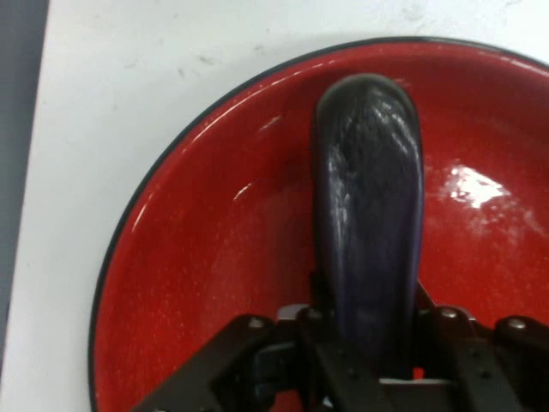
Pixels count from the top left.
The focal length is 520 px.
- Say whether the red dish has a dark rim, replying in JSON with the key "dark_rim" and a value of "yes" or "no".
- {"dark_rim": "yes"}
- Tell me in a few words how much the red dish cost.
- Can't tell from the photo.
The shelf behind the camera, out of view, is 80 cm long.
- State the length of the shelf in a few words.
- 80 cm
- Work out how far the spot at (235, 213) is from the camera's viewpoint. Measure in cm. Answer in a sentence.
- I'd say 23.9 centimetres.
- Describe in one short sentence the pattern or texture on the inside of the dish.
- Its glossy surface is dotted with fine, lighter speckles.
